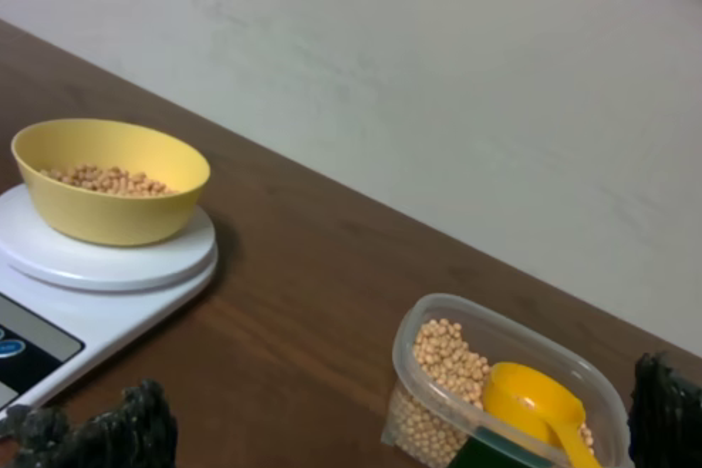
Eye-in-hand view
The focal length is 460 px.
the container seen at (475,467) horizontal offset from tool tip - 5 cm to the right
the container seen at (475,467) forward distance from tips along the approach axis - 12 cm
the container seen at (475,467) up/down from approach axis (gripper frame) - 15 cm down
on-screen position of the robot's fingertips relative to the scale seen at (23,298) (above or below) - below
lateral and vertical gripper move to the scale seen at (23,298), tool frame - 21 cm to the left, 6 cm down
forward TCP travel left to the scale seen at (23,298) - 16 cm
